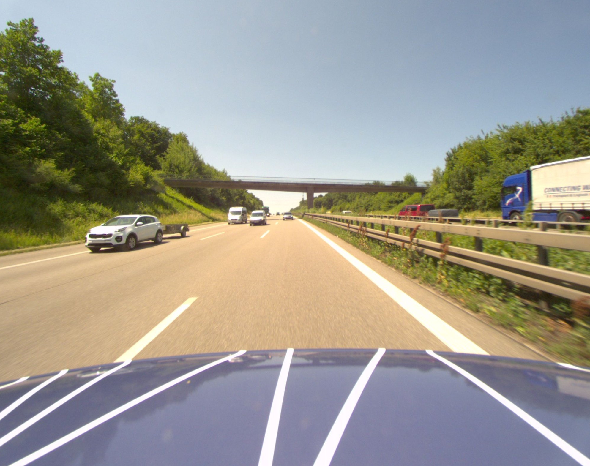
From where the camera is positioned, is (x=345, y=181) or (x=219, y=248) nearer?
(x=219, y=248)

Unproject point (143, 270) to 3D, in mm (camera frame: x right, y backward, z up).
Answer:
(-4708, -8386, -1127)

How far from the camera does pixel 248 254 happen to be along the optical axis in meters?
10.6

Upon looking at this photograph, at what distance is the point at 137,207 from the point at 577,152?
47280mm

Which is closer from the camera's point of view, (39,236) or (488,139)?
(39,236)

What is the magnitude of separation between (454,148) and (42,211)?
180 feet

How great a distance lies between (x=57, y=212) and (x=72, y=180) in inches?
343

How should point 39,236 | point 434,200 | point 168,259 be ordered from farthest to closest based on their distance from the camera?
point 434,200
point 39,236
point 168,259

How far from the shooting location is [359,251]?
10.5m

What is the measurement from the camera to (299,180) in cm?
5465

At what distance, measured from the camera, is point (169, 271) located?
8.24 metres

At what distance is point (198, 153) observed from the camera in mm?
71210

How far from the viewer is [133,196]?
3513 cm

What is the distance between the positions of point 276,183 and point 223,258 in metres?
45.2

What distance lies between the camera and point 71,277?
7.72m

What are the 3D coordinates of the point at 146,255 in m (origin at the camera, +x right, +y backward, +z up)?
(-6.24, -11.30, -0.94)

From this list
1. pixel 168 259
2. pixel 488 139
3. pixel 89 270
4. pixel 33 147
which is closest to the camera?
pixel 89 270

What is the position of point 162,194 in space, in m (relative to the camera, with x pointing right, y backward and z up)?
(-24.07, -47.98, 7.11)

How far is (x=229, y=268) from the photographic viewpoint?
829 centimetres

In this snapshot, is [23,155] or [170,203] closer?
[23,155]

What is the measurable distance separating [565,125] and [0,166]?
5348 centimetres

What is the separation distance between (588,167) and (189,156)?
70280mm

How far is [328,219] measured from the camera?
25054mm
